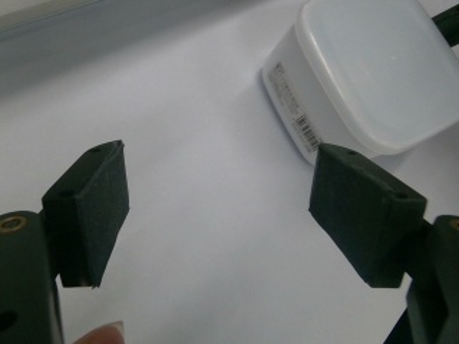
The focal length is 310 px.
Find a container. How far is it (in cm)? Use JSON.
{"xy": [367, 82], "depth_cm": 19.1}
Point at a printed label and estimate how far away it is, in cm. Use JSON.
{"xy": [306, 132], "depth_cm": 22.3}
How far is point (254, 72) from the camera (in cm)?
25.1
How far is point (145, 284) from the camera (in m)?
0.17
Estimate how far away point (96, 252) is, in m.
0.08
